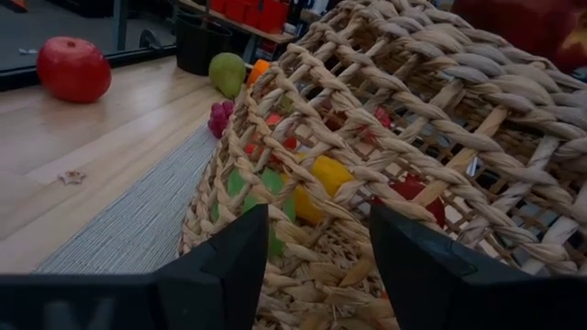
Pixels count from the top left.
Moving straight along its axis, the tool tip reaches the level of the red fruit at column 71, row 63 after 29.2 centimetres.
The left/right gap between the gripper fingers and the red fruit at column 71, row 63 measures 29.2 centimetres left.
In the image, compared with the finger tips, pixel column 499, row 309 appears lower.
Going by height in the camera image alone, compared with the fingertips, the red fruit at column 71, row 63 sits higher.
